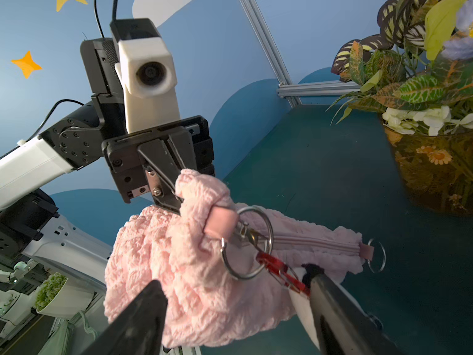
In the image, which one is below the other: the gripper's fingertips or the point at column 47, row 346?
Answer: The point at column 47, row 346.
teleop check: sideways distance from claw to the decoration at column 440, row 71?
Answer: Right: 22.1 cm.
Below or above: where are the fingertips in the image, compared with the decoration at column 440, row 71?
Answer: Below.
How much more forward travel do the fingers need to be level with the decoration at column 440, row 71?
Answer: About 18.8 cm.
